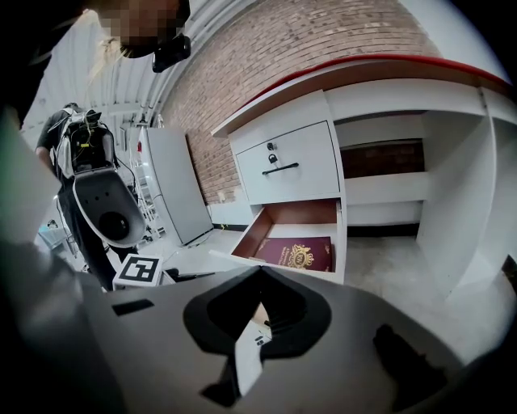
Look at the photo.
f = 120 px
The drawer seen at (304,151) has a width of 18 centimeters.
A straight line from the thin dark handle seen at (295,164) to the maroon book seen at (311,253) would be 23 centimeters long.
